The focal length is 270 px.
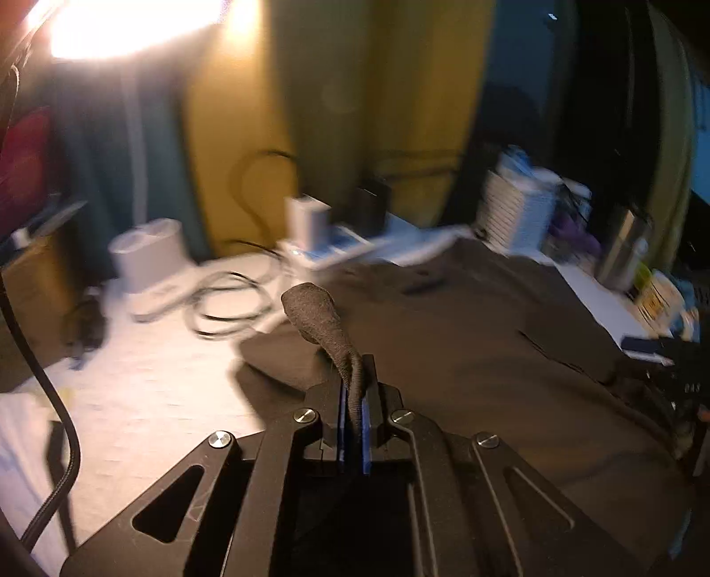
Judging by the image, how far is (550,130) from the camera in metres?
0.57

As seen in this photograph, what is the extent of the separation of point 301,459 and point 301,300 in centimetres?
8.8

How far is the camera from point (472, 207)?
1.421 feet

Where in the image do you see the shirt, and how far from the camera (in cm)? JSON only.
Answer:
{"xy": [466, 355], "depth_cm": 23.9}

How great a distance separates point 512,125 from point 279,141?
0.61 metres

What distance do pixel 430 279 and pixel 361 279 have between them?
0.289ft

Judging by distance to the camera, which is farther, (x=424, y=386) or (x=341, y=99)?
(x=341, y=99)

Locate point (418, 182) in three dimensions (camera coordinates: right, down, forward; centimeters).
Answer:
(9.6, -16.2, 37.0)

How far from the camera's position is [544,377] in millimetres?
213

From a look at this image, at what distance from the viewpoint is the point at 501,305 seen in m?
0.29

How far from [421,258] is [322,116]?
22.7cm

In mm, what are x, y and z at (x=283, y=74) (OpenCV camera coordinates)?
(-67, -215, 199)

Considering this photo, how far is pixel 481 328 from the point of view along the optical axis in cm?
26.6

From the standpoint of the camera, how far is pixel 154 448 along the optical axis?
0.15m

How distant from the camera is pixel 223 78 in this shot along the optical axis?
18.0 cm

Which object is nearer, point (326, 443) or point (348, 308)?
point (326, 443)

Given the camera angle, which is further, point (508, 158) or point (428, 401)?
point (508, 158)

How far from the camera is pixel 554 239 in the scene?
1.266 feet
